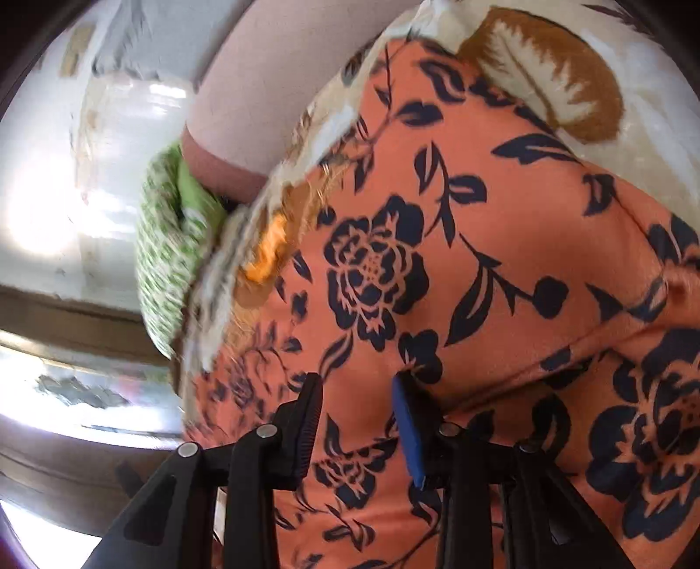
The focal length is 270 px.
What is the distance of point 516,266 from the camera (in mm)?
75

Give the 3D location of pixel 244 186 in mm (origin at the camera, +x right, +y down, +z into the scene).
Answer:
(-198, -218, 416)

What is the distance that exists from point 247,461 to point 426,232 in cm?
10.8

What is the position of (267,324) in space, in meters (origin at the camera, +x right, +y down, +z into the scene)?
(-0.072, 0.014, 0.215)

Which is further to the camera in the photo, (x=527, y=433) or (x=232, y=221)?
(x=232, y=221)

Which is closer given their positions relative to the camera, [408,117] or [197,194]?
[408,117]

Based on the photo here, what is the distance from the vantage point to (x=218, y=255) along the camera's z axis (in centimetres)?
44.8

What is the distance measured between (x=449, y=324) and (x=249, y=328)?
0.732 ft

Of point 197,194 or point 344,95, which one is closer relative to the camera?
point 344,95

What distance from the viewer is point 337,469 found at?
0.141 metres

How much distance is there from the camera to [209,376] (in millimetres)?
359

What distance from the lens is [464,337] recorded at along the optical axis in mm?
92

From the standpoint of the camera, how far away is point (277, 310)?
0.678ft

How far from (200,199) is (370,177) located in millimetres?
422

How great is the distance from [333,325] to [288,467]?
0.095 metres

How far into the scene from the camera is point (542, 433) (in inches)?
2.63

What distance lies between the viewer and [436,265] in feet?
0.348
